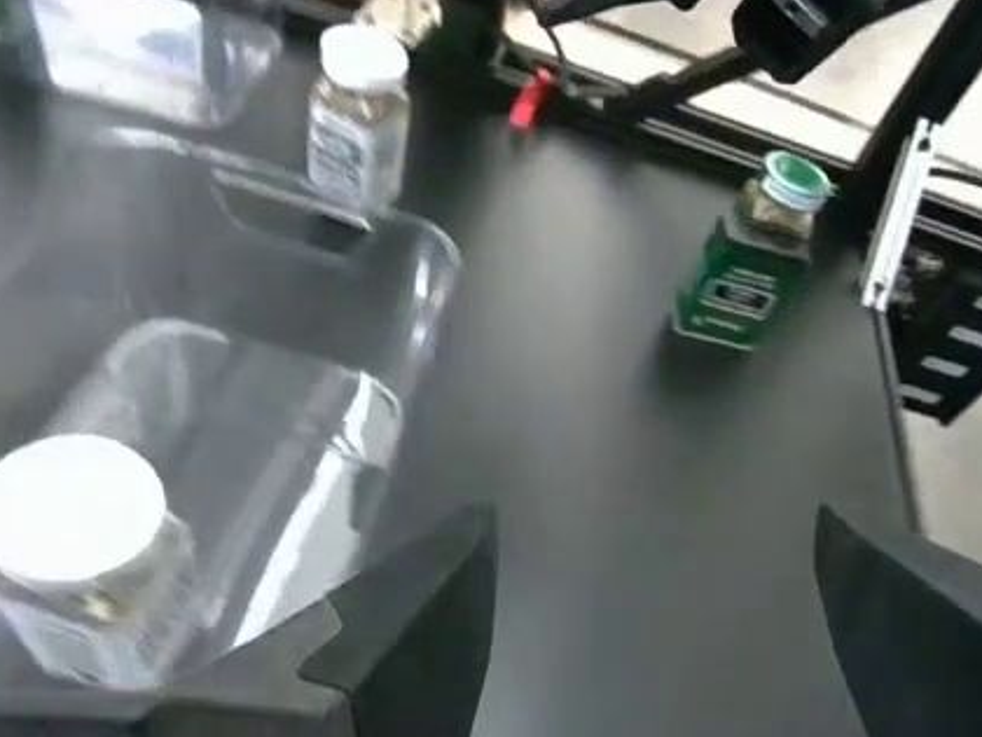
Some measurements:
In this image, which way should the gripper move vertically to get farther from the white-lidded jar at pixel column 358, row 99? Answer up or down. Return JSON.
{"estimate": "down"}

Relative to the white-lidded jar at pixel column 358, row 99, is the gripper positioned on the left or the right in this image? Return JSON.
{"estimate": "right"}

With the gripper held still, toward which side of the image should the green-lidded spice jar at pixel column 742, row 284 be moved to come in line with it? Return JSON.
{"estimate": "left"}

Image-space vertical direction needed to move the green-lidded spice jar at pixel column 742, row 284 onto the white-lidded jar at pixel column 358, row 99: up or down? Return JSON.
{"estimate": "up"}

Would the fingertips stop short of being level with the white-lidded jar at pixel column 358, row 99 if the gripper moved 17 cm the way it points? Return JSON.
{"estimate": true}

